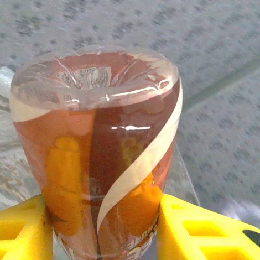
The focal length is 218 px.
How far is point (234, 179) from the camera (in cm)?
72.0
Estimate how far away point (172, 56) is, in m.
0.567
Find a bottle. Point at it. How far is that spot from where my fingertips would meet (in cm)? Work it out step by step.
Where the fingertips would meet: pixel (102, 209), depth ≈ 9.3 cm
Bottle: pixel (97, 143), depth ≈ 5.9 cm
Ahead = object depth − fingertip depth = 5.9 − 9.3 = -3.4 cm
Right of the fingertips ≈ -0.2 cm
Down from the fingertips ≈ -3.1 cm
Total distance = √(ahead² + right² + down²) = √((-3.4)² + (-0.2)² + (-3.1)²) = 4.6 cm
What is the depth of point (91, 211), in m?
0.070
